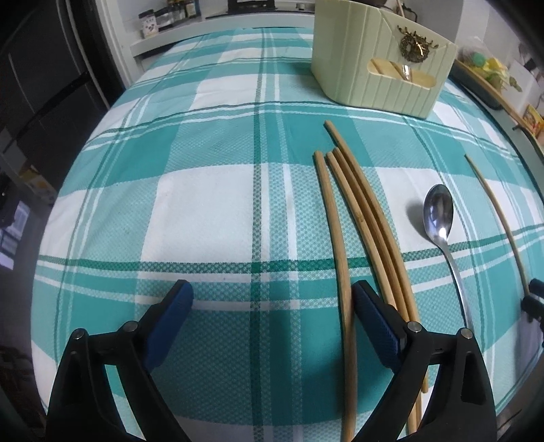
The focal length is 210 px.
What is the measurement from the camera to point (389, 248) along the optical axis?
117 millimetres

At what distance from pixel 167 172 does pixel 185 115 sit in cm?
8.4

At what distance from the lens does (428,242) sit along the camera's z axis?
4.72 inches

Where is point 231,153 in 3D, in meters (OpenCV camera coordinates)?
(-0.031, -0.057, 0.159)

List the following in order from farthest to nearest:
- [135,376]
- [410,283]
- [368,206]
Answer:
1. [368,206]
2. [410,283]
3. [135,376]

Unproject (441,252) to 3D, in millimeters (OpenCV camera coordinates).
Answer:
(126, 20, 115)

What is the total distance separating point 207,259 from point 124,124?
0.23 meters

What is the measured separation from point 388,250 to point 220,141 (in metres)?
0.15

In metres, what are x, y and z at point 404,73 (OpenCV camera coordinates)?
(0.143, -0.161, 0.144)

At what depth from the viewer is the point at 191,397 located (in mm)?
82

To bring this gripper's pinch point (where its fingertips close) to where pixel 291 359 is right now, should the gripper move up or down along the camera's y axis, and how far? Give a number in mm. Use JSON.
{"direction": "down", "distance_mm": 35}

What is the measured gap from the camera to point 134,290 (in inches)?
4.34

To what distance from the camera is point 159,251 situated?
123mm

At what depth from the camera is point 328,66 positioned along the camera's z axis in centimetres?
17.4

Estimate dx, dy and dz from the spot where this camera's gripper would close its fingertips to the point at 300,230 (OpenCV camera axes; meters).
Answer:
(0.018, -0.031, -0.003)

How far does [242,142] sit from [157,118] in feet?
0.41

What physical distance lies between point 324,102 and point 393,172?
0.359ft

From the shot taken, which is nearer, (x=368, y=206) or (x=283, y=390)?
(x=283, y=390)

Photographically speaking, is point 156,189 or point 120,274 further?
point 156,189

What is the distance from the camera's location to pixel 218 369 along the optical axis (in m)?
0.09

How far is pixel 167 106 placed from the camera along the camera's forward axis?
0.673 ft

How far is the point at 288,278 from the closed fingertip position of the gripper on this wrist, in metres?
0.02

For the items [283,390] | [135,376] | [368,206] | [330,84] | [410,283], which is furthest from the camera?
[330,84]

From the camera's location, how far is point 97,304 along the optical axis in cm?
10.4

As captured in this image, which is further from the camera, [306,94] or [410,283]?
[306,94]

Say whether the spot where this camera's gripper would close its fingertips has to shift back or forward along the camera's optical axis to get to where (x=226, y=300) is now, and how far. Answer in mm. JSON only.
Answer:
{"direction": "back", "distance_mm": 21}

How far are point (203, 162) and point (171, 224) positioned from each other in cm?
5.6
